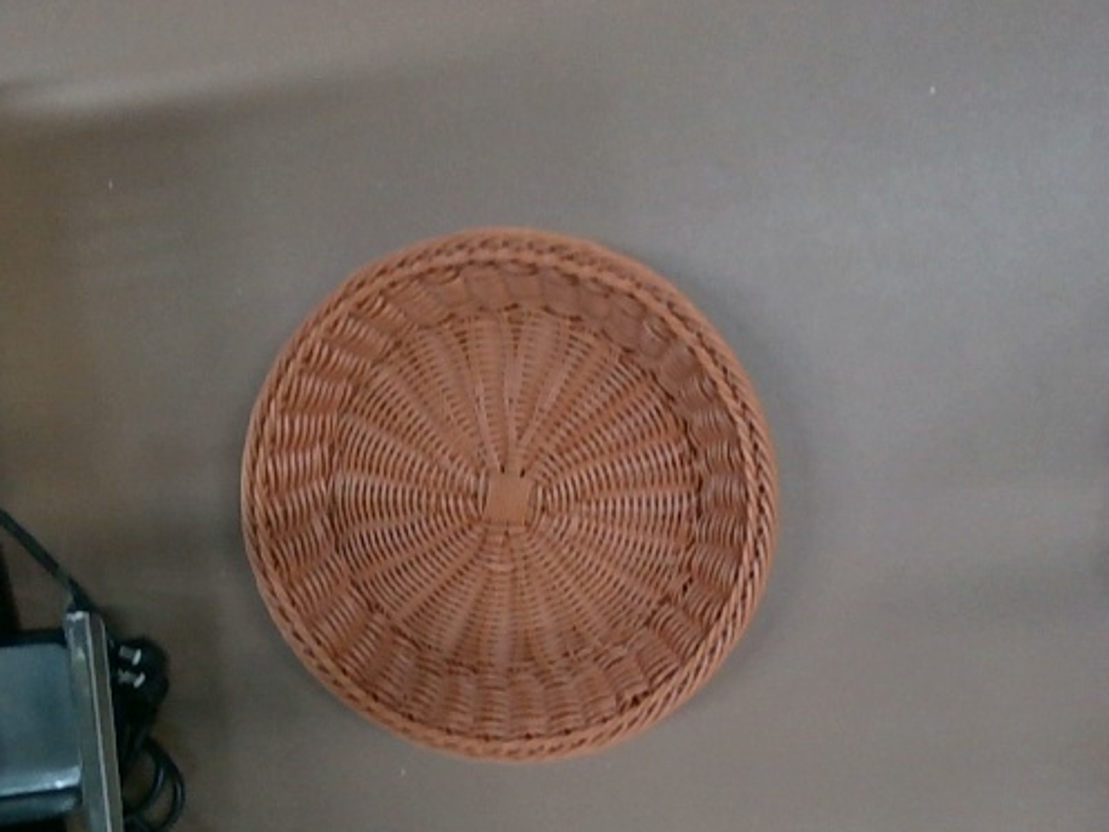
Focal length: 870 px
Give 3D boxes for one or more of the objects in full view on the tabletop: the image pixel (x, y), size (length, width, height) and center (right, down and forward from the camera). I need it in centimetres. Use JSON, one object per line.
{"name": "round wicker basket", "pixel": [507, 494], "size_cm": [28.0, 27.9, 5.8], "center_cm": [-2.5, 4.9, 49.1]}

